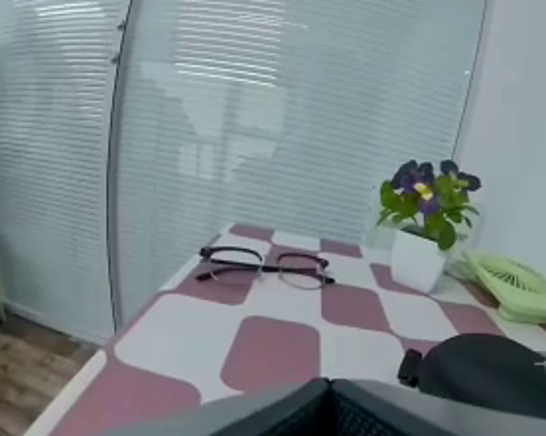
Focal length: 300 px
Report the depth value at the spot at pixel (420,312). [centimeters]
Roughly 26.9 centimeters from the viewpoint.
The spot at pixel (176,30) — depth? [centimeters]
It's about 82.0 centimeters away.
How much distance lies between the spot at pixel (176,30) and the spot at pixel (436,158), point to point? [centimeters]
Best guess: 86.6 centimeters.
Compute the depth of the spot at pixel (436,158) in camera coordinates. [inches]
31.4 inches or so.
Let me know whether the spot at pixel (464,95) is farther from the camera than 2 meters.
no
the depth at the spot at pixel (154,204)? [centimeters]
95.2 centimeters or so.
